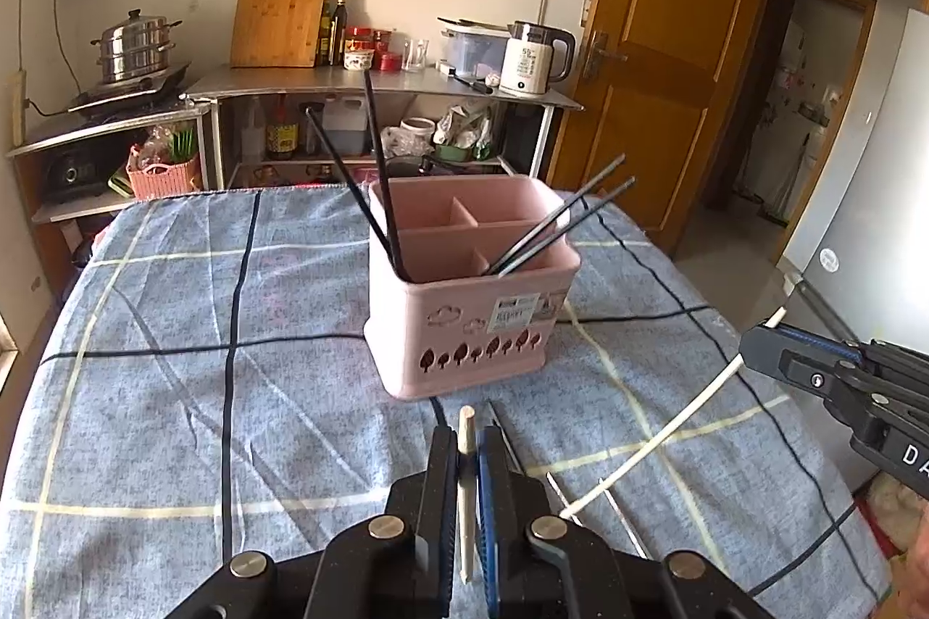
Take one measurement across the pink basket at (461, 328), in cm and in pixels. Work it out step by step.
Physical span ≈ 17.2 cm
Opposite edges: (471, 175), (471, 385)
Span in the image = 385 − 175 = 210 px
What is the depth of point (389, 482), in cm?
28.3
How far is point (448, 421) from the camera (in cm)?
33.0
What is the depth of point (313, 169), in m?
1.520
